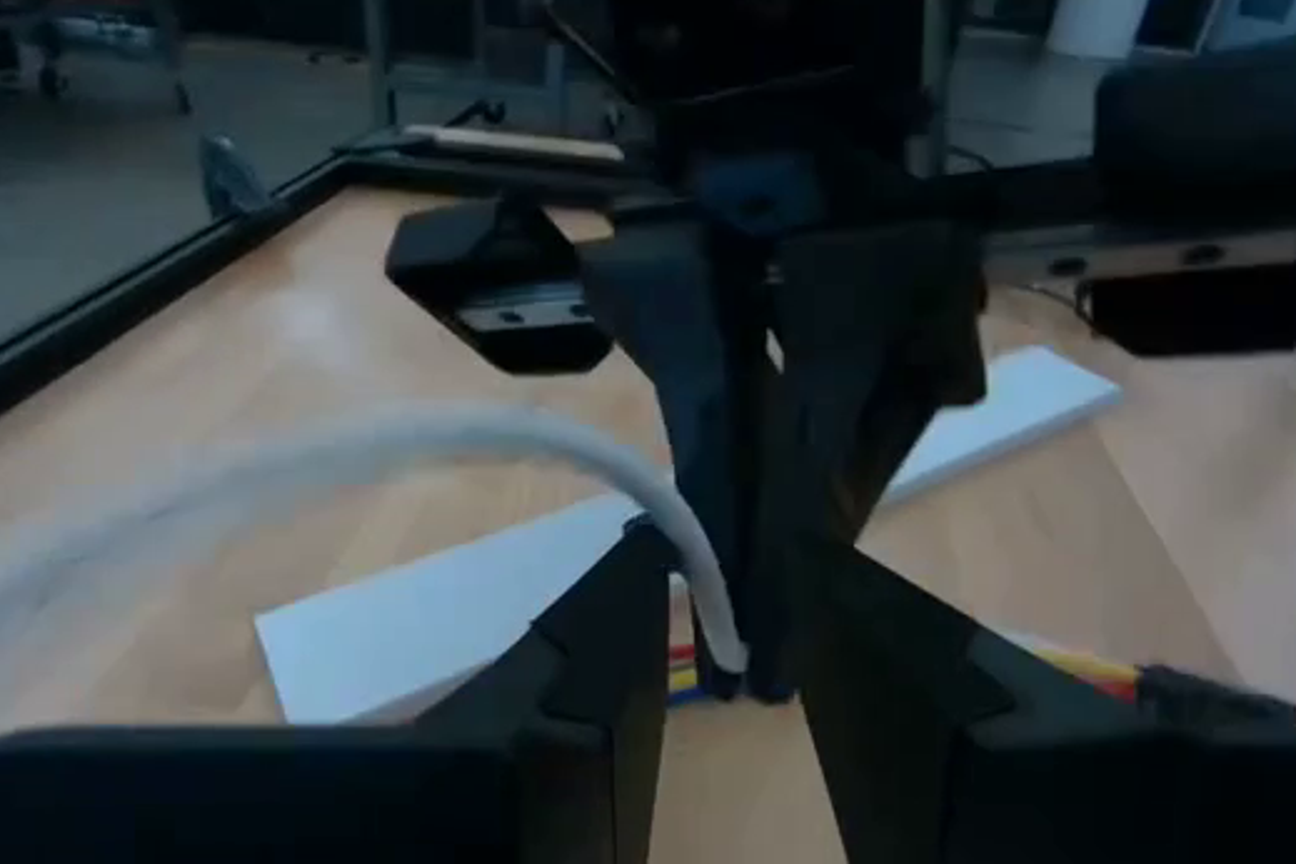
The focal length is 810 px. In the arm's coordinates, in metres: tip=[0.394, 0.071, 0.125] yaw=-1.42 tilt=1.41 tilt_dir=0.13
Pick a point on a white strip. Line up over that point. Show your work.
White strip: at (380, 640)
Going straight down, the gripper lands: below the image
Error right in the image ≈ -0.085 m
Error up in the image ≈ 0.093 m
Image right, in the arm's axes = (cos(yaw), sin(yaw)) = (cos(-1.42), sin(-1.42)) = (0.150, -0.989)
Image up, in the arm's axes = (-sin(yaw), cos(yaw)) = (0.989, 0.150)
Move = error right · image right + error up · image up = -0.085 · (0.150, -0.989) + 0.093 · (0.989, 0.150) = (0.079, 0.098) m
Target = tip + move = (0.394, 0.071) + (0.079, 0.098) = (0.473, 0.169) m
Distance to move = √(0.079² + 0.098²) = 0.126 m
Lined up before moving (within 0.02 m)? 0.126 ≥ 0.02, so no
